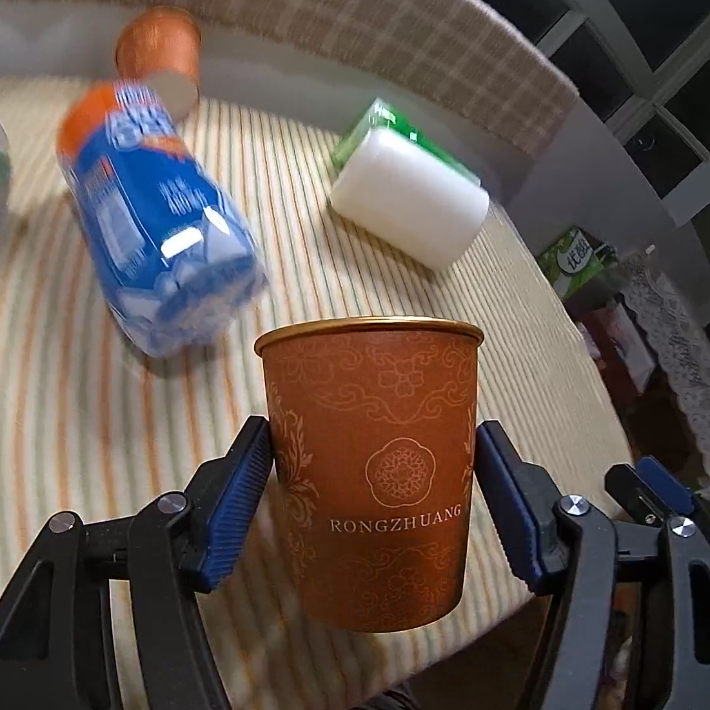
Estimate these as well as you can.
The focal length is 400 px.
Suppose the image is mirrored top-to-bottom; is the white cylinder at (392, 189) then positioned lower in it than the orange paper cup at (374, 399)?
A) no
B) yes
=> B
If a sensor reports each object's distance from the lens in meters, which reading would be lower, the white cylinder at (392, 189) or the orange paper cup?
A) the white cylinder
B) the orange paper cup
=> B
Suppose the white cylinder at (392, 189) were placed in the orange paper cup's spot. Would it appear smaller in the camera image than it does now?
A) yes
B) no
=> B
